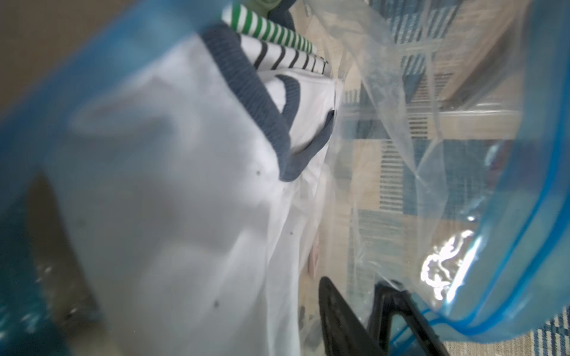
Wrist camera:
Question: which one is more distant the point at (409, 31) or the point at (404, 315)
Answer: In this photo, of the point at (409, 31) and the point at (404, 315), the more distant one is the point at (409, 31).

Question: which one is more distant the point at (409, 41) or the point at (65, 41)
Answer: In this photo, of the point at (409, 41) and the point at (65, 41), the more distant one is the point at (409, 41).

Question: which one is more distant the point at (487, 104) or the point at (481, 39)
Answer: In this photo, of the point at (487, 104) and the point at (481, 39), the more distant one is the point at (487, 104).

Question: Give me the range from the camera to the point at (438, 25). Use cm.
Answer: Along the camera's viewing axis, the point at (438, 25) is 37.5 cm out.

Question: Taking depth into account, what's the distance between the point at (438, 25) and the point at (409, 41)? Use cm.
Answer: The point at (438, 25) and the point at (409, 41) sit about 5.0 cm from each other.

